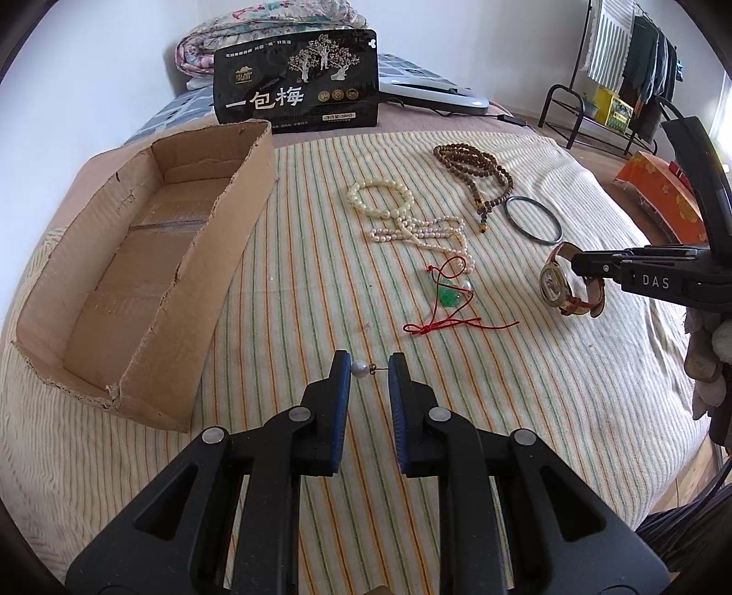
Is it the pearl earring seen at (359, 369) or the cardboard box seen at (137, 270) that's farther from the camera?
The cardboard box sits farther back.

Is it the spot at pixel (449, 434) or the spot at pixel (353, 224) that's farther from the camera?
The spot at pixel (353, 224) sits farther back.

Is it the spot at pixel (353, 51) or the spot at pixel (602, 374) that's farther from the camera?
The spot at pixel (353, 51) sits farther back.

